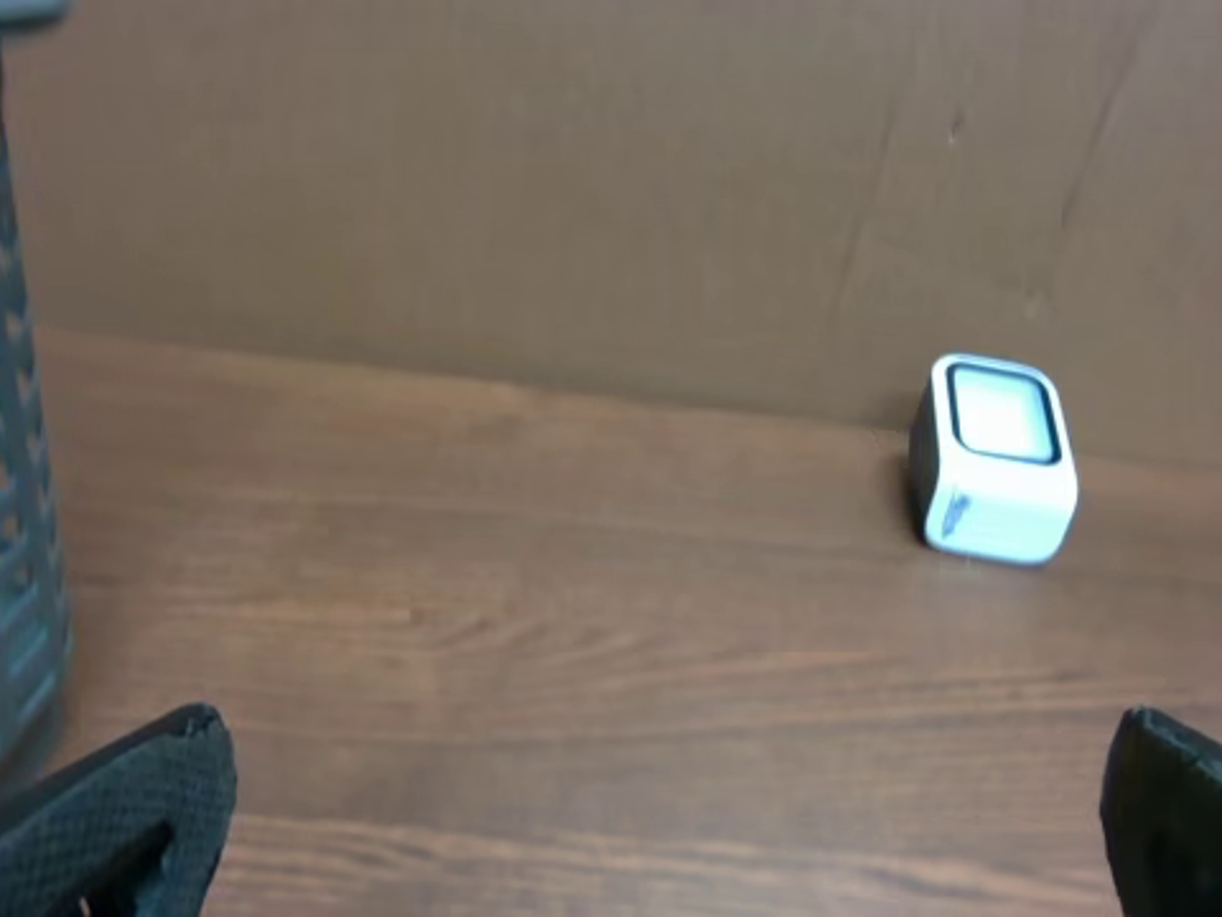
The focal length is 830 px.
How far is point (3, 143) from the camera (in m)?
0.23
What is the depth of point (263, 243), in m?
0.60
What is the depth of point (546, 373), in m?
0.66
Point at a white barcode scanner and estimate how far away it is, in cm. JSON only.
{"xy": [991, 454], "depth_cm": 53.0}
